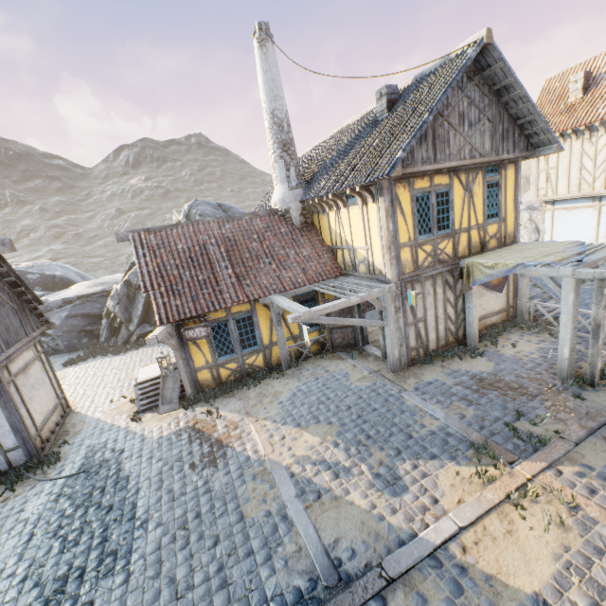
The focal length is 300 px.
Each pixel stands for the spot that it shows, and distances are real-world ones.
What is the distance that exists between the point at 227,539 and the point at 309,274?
790 centimetres

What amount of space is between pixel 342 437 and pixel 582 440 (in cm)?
488

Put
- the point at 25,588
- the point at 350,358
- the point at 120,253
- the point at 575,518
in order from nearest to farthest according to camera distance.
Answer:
the point at 575,518
the point at 25,588
the point at 350,358
the point at 120,253

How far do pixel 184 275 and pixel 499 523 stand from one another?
32.5 feet

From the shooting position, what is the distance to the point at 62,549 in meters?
5.82

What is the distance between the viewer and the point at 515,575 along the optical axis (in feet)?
13.9

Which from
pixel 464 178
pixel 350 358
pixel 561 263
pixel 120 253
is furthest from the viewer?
pixel 120 253

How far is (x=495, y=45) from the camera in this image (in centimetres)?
784

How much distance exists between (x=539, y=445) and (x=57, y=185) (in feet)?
350

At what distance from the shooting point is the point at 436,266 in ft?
31.3

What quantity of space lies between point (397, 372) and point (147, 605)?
7835mm

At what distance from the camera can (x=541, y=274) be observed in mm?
7895

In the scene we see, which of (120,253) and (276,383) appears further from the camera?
(120,253)

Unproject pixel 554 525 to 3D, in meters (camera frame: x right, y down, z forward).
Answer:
(3.93, 3.49, 4.74)

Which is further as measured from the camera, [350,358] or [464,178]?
[350,358]

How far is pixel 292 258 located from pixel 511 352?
8.00m

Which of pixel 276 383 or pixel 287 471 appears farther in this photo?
pixel 276 383

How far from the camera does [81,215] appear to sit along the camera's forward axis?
69.6m

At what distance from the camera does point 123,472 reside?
297 inches

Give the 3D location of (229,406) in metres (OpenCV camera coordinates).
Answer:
(-2.32, 3.27, 9.56)

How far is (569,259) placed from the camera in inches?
303

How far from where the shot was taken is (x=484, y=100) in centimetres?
889

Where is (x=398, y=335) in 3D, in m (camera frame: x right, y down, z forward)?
(2.99, 1.03, 9.53)
